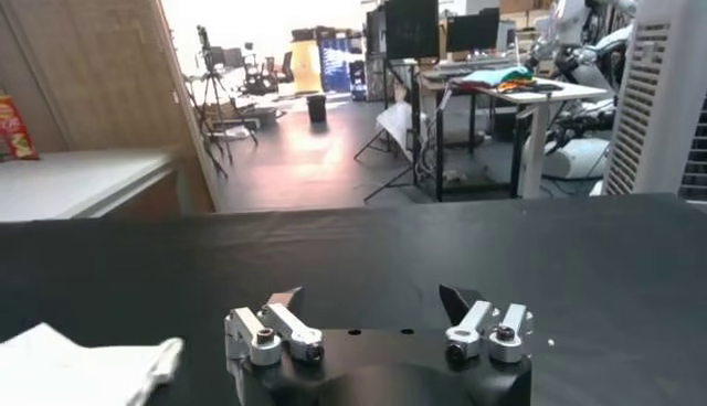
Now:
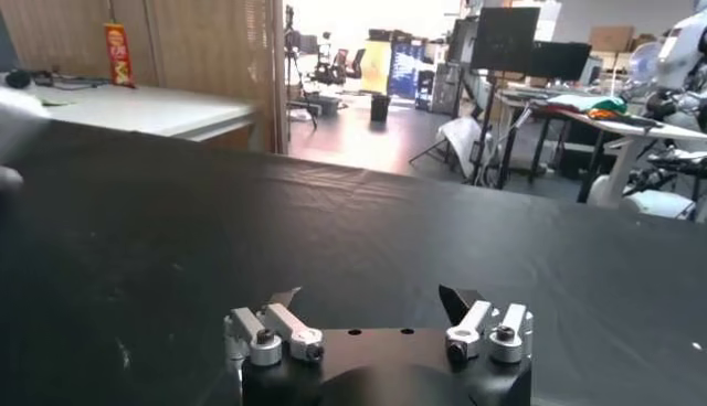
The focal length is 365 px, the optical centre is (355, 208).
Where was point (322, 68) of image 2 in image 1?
[252, 80]
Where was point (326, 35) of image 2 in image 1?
[248, 46]
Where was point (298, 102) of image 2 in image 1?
[234, 119]
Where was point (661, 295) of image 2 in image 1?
[530, 292]
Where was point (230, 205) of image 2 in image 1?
[133, 292]
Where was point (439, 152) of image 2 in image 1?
[381, 142]
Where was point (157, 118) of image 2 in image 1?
[63, 195]
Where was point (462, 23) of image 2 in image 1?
[373, 15]
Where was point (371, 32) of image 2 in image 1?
[294, 33]
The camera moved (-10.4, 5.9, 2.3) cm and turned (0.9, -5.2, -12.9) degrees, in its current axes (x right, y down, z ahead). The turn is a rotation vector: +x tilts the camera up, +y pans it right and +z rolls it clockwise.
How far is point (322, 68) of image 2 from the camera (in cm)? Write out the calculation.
Same point in image 1: (252, 80)
Lens distortion: small
With the camera's turn undone = (252, 80) rotated by (-0.9, 5.2, 12.9) degrees = (317, 73)
Shift in x = 317 - 322 = -5 px, too small to triangulate
Estimated depth ≈ 595.6 cm
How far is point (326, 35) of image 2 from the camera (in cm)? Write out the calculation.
Same point in image 1: (248, 46)
Lens distortion: small
With the camera's turn undone = (248, 46) rotated by (-0.9, 5.2, 12.9) degrees = (320, 40)
Shift in x = 320 - 326 = -6 px, too small to triangulate
Estimated depth ≈ 588.6 cm
